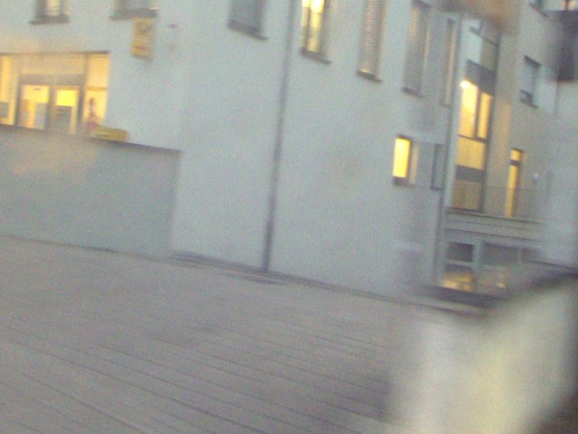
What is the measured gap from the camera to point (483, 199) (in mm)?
26742

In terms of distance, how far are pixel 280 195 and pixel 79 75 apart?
15.7 feet

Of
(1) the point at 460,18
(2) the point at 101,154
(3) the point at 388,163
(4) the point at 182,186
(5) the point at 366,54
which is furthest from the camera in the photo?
(3) the point at 388,163

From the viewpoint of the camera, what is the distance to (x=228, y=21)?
14519 mm

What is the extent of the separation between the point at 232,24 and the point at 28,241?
19.3 feet

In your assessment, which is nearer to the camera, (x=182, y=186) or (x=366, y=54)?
(x=182, y=186)

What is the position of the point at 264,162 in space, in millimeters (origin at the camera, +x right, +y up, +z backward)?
(-517, 1080, -15939)

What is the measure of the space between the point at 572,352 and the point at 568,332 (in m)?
0.35

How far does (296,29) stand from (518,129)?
13271mm

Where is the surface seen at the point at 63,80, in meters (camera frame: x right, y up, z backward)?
(-4.71, 2.74, -15.97)

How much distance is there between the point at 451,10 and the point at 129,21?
36.4 feet

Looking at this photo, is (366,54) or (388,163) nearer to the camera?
(366,54)

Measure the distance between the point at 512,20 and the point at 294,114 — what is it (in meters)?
11.6

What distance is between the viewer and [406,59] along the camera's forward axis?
20701mm

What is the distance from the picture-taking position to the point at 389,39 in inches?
781

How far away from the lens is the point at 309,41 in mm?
17135

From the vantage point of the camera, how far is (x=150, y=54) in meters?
14.3

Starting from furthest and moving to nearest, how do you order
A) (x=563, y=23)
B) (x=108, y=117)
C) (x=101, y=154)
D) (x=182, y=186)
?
(x=108, y=117) → (x=182, y=186) → (x=101, y=154) → (x=563, y=23)

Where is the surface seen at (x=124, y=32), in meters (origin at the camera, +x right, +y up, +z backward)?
(-3.18, 3.41, -14.75)

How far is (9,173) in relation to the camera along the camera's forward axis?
431 inches

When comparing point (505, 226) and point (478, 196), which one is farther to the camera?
point (478, 196)

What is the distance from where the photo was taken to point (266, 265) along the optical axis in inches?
642

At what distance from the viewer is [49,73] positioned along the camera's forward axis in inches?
638
